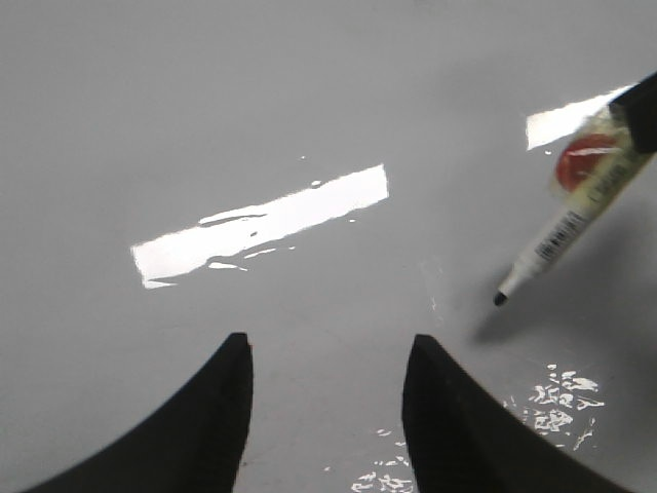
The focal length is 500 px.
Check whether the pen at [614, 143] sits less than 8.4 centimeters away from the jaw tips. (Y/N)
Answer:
N.
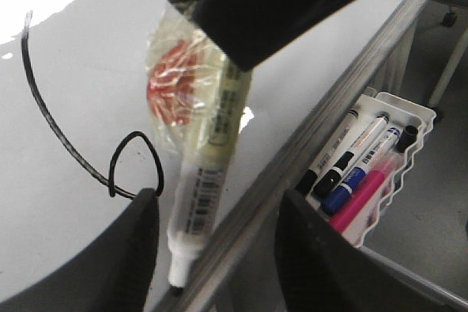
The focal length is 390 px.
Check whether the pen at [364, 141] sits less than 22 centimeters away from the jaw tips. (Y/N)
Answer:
N.
